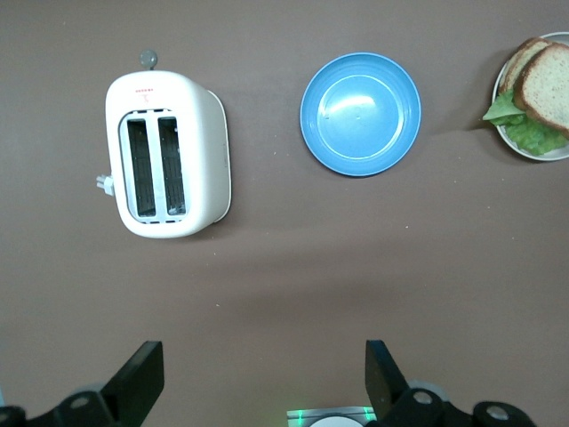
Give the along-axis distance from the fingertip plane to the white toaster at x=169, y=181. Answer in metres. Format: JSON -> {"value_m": 0.318}
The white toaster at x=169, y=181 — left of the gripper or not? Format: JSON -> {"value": true}
